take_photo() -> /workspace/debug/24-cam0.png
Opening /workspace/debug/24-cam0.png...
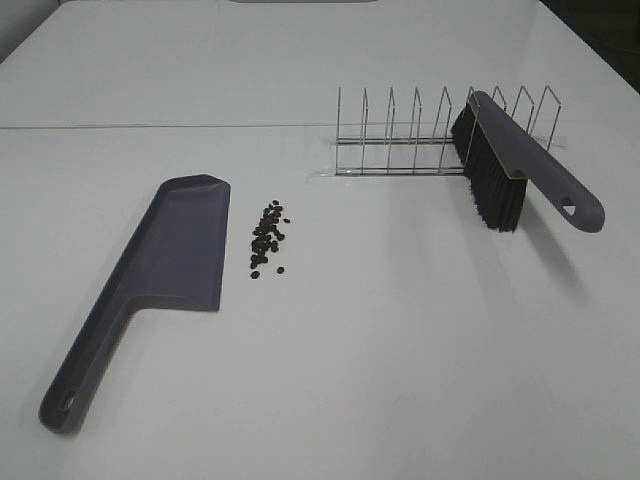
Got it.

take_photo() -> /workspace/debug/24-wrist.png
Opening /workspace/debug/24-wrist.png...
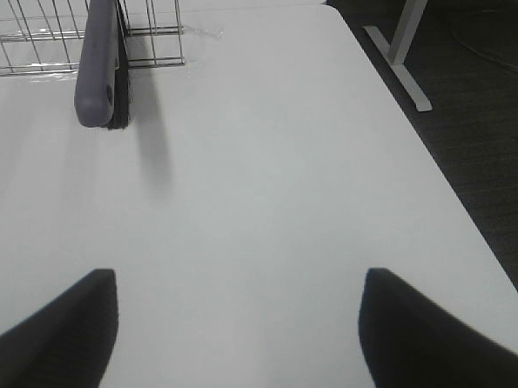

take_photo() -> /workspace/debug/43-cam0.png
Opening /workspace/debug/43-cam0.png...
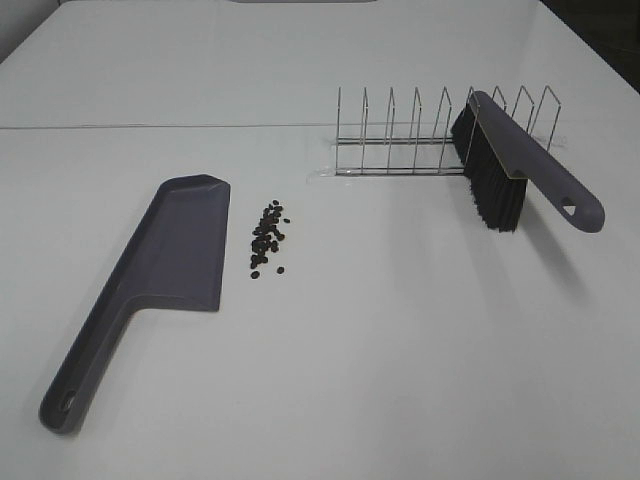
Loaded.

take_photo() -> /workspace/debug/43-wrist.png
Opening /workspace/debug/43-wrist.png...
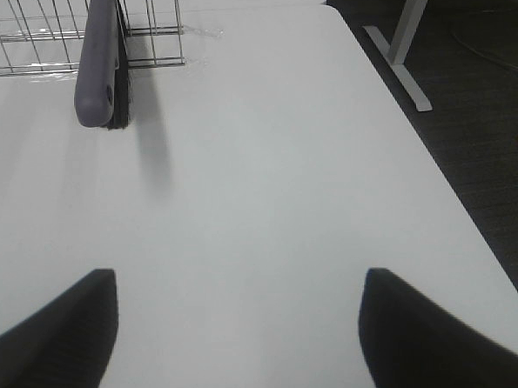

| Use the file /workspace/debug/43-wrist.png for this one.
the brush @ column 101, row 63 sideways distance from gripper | 10.9 cm to the left |
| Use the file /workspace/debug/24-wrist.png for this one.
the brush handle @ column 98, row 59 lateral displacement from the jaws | 11.2 cm to the left |
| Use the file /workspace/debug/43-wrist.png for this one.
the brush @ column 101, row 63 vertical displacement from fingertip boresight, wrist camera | 3.9 cm up |
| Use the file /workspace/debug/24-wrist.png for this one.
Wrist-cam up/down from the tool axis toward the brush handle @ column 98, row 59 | up |
